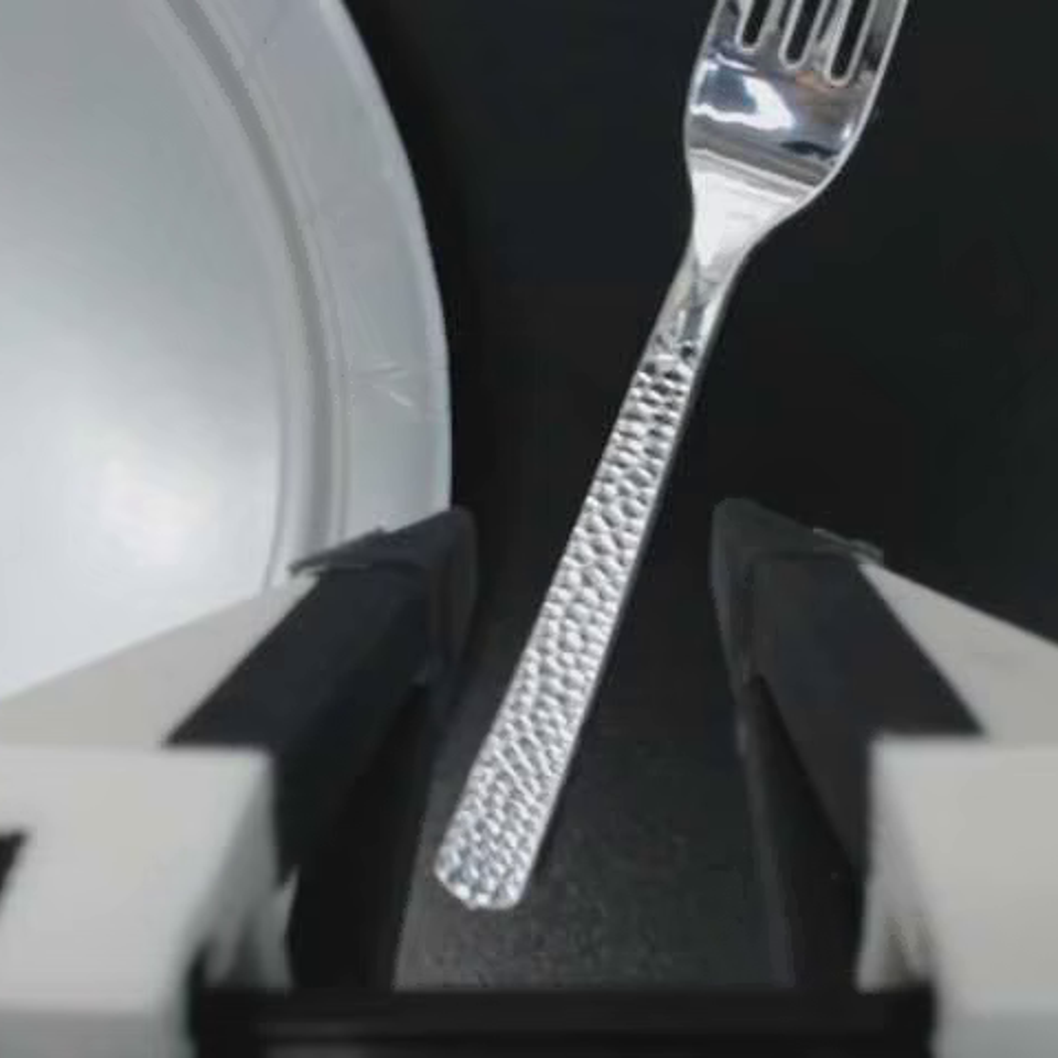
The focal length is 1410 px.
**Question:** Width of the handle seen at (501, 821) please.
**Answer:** 1.2 centimetres

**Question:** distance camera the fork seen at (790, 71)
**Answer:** 20.1 centimetres

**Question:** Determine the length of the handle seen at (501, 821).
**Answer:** 11.5 centimetres

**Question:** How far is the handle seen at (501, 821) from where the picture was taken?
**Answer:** 23.9 centimetres

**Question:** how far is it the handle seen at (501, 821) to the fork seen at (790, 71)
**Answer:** 12.8 centimetres

